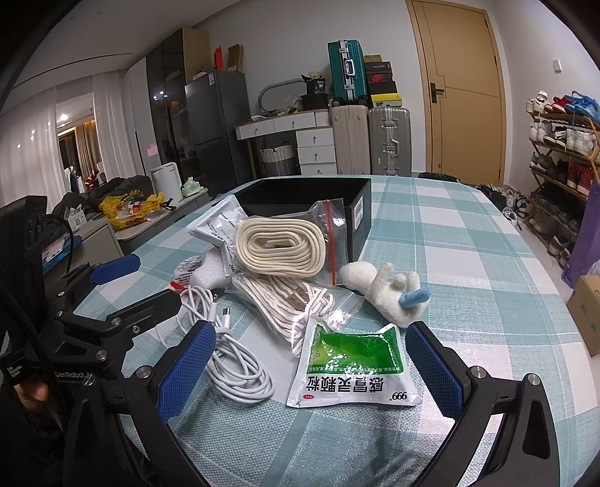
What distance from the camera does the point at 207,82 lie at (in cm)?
166.0

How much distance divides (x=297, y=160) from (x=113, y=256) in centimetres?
188.3

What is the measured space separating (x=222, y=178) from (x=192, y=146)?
0.68m

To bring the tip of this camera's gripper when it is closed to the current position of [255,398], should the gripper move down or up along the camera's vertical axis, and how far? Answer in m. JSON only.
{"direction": "down", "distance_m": 0.051}

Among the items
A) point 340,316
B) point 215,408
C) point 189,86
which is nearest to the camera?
point 215,408

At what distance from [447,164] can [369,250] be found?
2320mm

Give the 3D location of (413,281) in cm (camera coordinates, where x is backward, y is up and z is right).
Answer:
(-17.0, -1.7, 8.1)

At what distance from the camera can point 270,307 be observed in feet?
0.59

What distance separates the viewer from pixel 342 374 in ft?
0.43

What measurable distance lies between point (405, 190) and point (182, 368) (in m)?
0.51

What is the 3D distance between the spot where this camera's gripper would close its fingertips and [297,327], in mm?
42

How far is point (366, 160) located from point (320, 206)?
182.4 centimetres

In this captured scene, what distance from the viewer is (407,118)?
144.2cm

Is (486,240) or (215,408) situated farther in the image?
(486,240)

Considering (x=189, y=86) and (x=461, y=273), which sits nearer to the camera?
(x=461, y=273)

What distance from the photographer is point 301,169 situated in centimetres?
203.9

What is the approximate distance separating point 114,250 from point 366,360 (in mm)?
898

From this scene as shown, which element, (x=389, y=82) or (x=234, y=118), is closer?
(x=389, y=82)

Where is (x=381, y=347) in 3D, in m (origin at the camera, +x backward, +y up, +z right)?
(-0.138, -0.057, 0.046)

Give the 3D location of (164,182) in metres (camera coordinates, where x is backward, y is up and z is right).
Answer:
(-0.963, 0.397, -0.760)

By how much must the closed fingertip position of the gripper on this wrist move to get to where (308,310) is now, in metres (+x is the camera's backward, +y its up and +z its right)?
(-0.047, -0.003, -0.003)

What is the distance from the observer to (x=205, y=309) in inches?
6.48

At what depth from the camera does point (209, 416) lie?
11.8 cm

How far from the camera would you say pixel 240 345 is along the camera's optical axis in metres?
0.15

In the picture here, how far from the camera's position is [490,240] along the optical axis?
26.1 cm

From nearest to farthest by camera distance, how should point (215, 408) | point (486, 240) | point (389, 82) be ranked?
point (215, 408)
point (486, 240)
point (389, 82)

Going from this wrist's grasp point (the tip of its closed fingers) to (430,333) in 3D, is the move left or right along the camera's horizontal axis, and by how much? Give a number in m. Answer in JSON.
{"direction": "right", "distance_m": 0.053}
